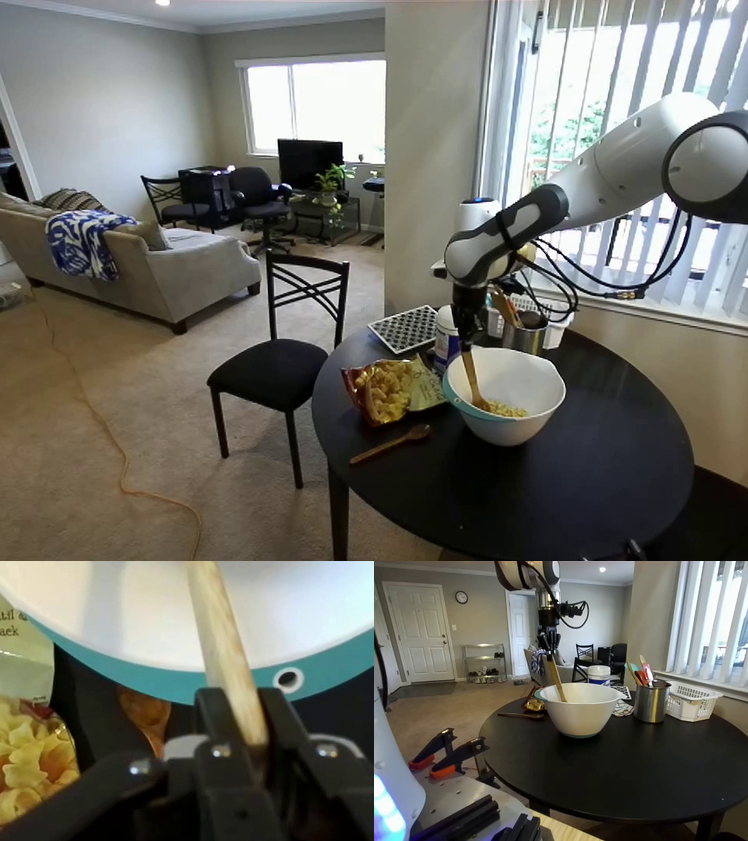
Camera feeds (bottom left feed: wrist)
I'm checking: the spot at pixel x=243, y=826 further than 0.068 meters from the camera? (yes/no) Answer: Yes
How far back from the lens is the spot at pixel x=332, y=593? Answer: The depth of the spot at pixel x=332, y=593 is 30.0 centimeters.
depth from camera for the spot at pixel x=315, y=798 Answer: The estimated depth of the spot at pixel x=315, y=798 from the camera is 12.3 centimeters.
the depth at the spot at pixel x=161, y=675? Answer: The spot at pixel x=161, y=675 sits 29.3 centimeters from the camera.
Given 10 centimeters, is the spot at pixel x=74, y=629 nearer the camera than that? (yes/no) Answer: No
